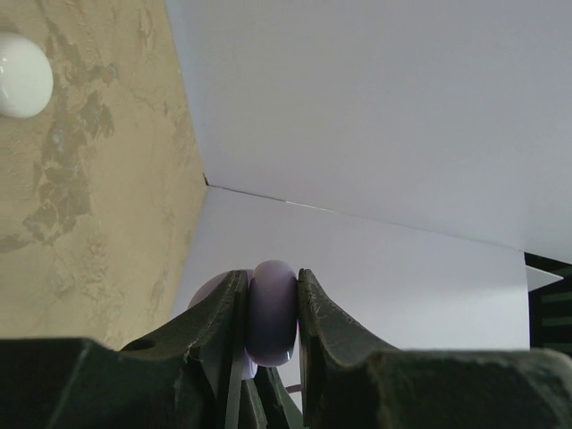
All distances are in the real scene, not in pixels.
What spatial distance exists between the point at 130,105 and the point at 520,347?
1055mm

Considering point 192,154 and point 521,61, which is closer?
point 521,61

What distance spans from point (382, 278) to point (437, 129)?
0.446m

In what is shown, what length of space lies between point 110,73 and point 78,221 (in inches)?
5.83

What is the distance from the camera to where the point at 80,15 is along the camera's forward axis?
0.278 meters

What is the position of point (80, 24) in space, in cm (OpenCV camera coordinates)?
(-17.1, -15.7, 28.0)

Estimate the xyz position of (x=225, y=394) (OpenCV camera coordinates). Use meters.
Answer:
(-0.016, 0.044, 0.087)

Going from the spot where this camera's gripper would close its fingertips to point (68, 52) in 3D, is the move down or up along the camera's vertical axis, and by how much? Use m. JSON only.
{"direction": "up", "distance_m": 0.156}

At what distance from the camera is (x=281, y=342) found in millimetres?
127

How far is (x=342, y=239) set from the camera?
37.14 inches

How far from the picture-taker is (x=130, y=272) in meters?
0.499

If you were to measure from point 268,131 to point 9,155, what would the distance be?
0.492 meters

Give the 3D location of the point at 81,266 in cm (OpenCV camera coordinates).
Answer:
(-22.0, 5.2, 36.2)

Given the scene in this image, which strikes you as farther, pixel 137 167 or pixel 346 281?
pixel 346 281

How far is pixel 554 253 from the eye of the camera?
3.248 feet

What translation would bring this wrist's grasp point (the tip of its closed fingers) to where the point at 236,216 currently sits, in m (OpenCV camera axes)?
(-0.135, -0.027, 0.775)

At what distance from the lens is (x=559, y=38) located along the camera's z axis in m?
0.421

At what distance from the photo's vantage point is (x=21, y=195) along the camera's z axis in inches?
10.03

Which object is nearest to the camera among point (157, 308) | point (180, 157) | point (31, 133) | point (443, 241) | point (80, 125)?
point (31, 133)

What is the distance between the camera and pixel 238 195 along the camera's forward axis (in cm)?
95.2

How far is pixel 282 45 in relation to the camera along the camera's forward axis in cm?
49.3

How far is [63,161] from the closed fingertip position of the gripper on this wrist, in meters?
0.247

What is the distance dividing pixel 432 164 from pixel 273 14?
421mm

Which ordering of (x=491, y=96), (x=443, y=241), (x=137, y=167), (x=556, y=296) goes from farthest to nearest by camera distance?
1. (x=556, y=296)
2. (x=443, y=241)
3. (x=491, y=96)
4. (x=137, y=167)

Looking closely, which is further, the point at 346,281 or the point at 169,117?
the point at 346,281

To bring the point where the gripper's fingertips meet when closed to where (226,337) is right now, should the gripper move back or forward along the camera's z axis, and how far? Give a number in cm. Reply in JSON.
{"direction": "back", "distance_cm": 6.0}

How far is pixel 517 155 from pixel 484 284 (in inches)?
18.18
